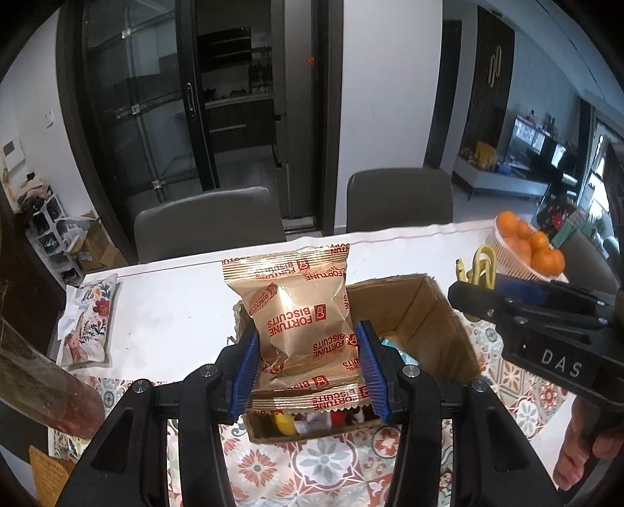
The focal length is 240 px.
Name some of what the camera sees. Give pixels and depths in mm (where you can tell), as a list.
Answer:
- open cardboard box [436,312]: 265 mm
- floral pouch [88,324]

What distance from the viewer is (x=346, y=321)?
0.361ft

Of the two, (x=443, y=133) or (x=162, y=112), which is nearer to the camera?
(x=162, y=112)

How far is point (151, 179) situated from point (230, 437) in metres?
1.504

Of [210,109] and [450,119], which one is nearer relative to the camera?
[450,119]

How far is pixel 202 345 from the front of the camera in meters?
0.371

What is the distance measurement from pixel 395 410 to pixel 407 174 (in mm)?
659

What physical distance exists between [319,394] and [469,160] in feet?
9.216

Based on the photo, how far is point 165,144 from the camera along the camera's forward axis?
42.53 inches

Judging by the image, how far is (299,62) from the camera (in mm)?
998

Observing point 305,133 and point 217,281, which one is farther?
point 305,133

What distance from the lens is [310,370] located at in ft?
0.319

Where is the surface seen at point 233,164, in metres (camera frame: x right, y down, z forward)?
(-0.934, -1.244, 2.672)

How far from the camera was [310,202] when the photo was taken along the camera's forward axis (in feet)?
5.739

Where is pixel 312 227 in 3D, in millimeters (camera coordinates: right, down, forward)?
(22, -285, 1800)

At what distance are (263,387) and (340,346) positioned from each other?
0.128 feet

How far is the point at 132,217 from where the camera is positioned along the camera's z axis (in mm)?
1345

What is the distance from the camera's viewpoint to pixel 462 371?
21.2cm
